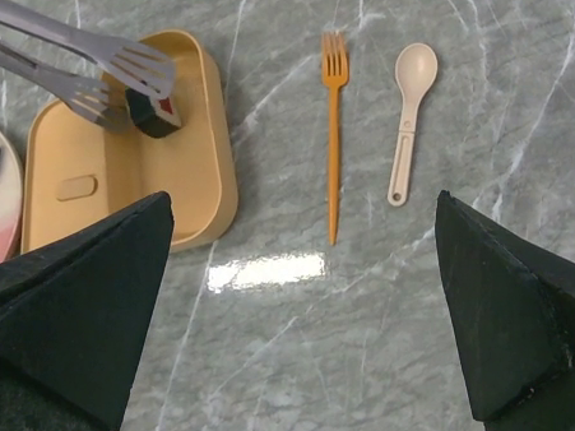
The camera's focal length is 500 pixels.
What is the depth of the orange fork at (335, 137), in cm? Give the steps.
Actual span ≈ 18.0 cm
Edge pixels: (335, 32), (335, 242)
Apparent span = 242 - 32 = 210 px
Distance from the camera = focal length · actual span / apparent span = 500 · 18.0 / 210 = 42.9 cm
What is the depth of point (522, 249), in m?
0.10
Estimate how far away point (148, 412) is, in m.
0.39
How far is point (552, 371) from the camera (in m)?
0.07
